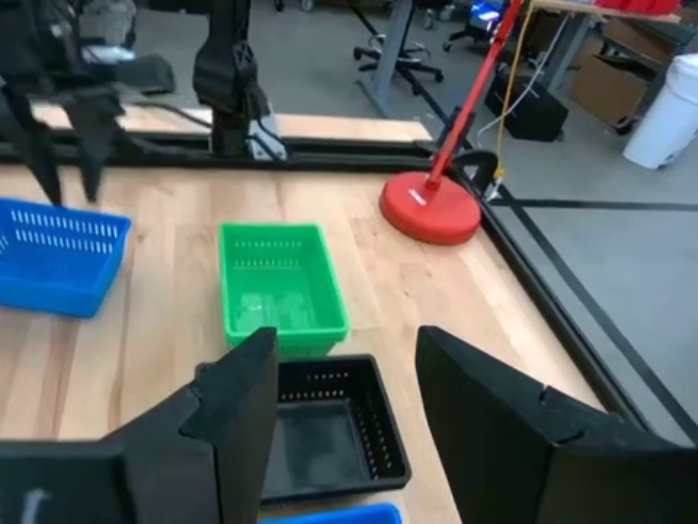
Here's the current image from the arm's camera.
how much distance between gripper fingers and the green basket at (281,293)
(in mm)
422

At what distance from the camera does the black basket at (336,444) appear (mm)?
409

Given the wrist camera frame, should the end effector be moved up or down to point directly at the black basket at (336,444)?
down

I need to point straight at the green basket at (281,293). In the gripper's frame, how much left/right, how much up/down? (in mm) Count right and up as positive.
[-35, -162]

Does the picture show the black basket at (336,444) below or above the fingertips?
below

